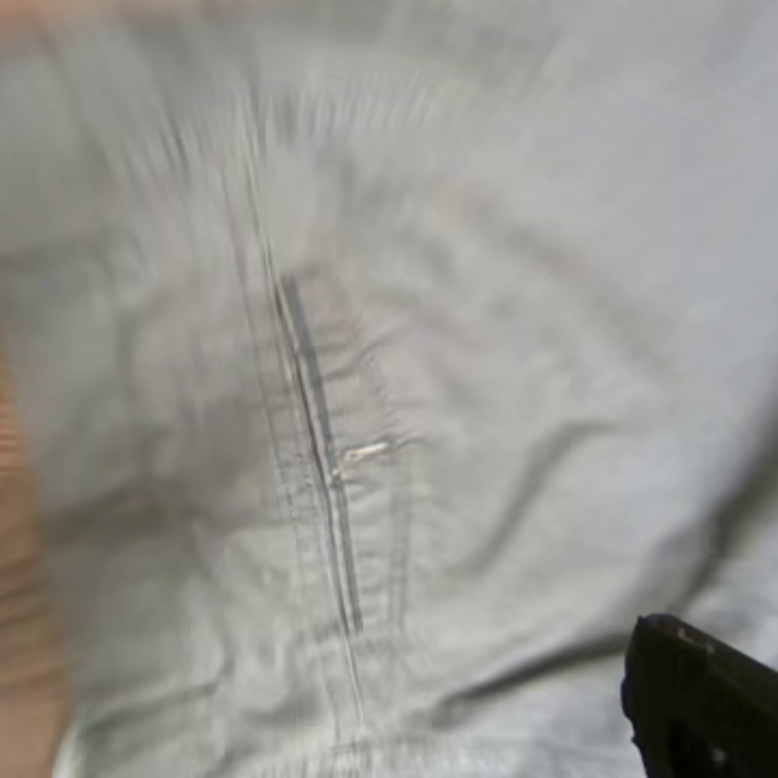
[request] In which lateral direction, left or right, does the grey cloth at 489,282 sit relative to the gripper?
a: right
b: left
[reply] a
[request] Tell me the distance from the camera to the grey cloth at 489,282.
a: 27.5 cm
b: 51.5 cm
[reply] a
